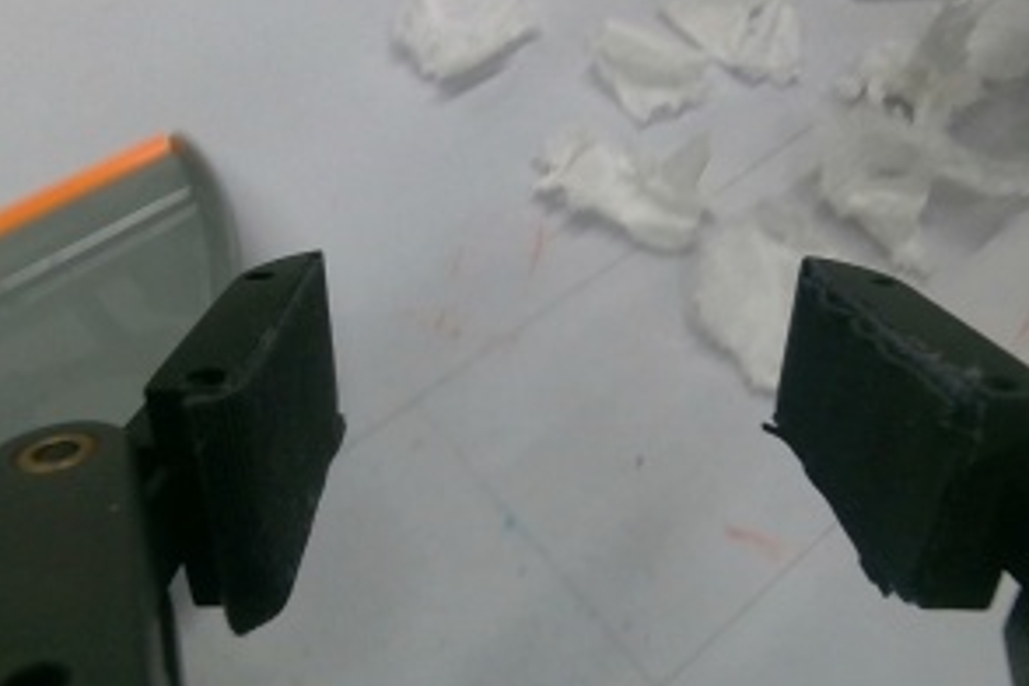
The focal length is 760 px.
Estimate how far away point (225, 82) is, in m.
0.269
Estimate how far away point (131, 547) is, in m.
0.065
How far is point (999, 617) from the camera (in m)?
0.169
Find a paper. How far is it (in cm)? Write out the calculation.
Position in the image: (610, 183)
Edge pixels: (536, 190), (697, 194)
Apparent size = sqrt((697 - 536)**2 + (194 - 190)**2) = 161 px
Real size ~ 5.0 cm
Depth = focal length * real size / apparent size = 760 * 5.0 / 161 = 23.6 cm
